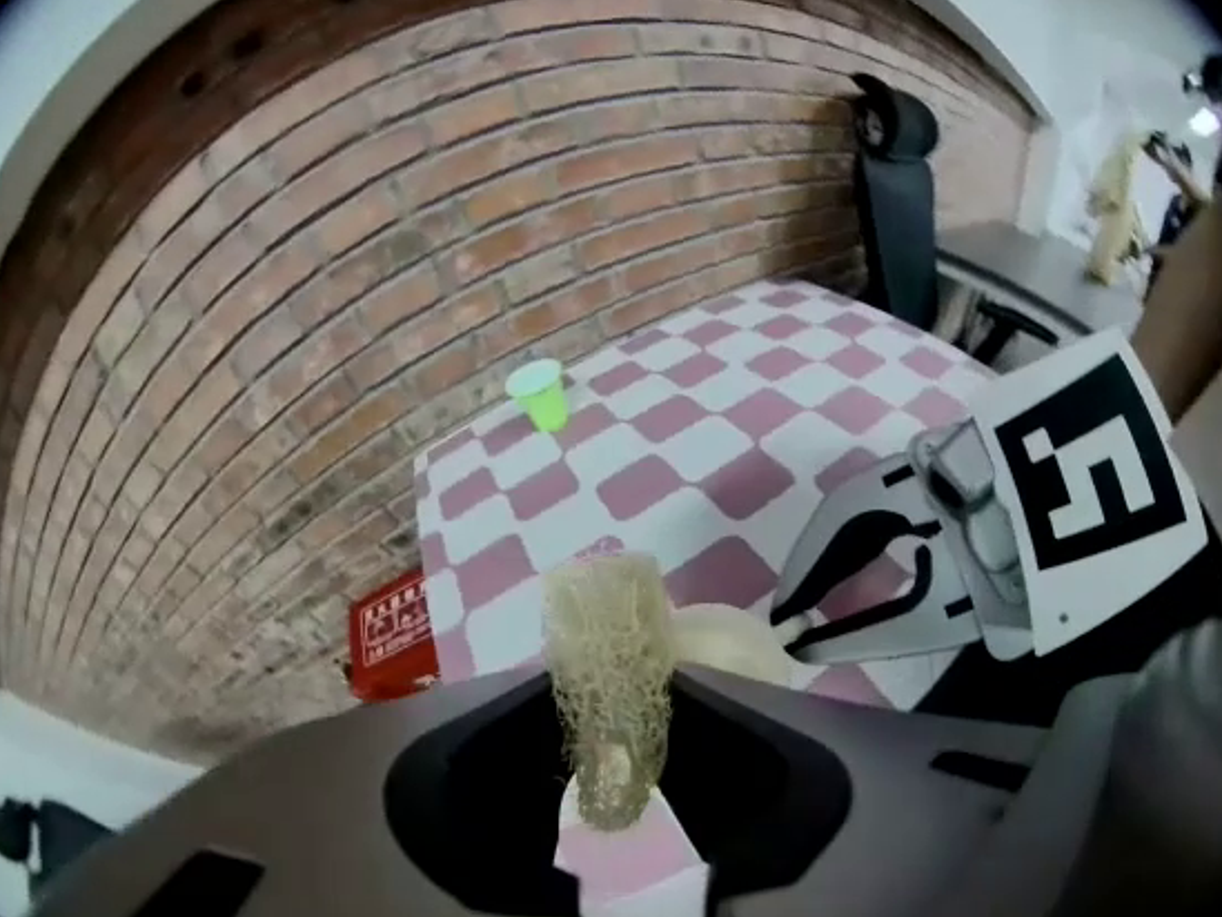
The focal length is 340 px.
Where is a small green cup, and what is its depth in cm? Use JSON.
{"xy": [535, 386], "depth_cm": 40.1}
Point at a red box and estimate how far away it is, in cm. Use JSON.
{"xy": [392, 644], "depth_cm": 57.4}
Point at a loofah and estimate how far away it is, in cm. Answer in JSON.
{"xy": [608, 655], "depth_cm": 8.2}
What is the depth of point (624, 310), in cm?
52.3
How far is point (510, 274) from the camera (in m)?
0.41
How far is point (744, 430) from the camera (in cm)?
36.9
